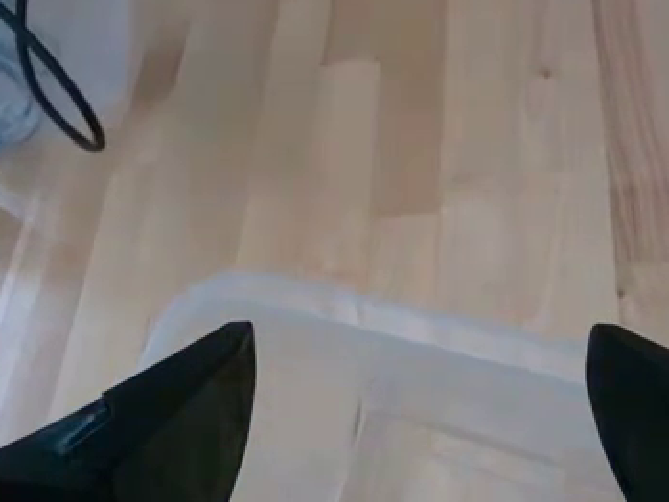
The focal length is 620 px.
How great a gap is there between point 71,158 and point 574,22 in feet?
1.387

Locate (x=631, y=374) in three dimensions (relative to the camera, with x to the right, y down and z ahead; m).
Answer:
(0.043, 0.018, 0.088)

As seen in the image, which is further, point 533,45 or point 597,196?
point 533,45

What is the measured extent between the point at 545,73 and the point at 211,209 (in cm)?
24.7

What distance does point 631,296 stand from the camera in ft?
1.024

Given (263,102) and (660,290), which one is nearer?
(660,290)

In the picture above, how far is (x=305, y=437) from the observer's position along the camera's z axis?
0.354 m

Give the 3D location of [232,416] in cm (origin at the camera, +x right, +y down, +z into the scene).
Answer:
(-1.5, 2.5, 9.5)

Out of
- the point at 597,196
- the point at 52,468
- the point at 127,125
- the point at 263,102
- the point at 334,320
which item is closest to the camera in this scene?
the point at 52,468

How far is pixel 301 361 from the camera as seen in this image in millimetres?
376

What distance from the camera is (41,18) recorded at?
677mm

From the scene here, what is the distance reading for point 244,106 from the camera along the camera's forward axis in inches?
19.10

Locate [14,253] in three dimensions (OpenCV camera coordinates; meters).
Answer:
(-0.274, 0.002, 0.533)

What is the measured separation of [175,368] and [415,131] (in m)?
0.345

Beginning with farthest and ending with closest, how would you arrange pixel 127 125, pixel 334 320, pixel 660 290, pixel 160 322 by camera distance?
pixel 127 125 > pixel 160 322 > pixel 334 320 > pixel 660 290

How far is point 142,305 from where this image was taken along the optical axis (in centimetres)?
44.6

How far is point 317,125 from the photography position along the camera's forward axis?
44.6 cm

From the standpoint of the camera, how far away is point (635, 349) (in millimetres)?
90

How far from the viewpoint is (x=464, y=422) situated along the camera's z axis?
32.1cm

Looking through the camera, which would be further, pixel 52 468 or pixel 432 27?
pixel 432 27

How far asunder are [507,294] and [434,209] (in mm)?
71

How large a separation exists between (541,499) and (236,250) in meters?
0.247

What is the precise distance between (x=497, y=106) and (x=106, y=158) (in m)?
0.331
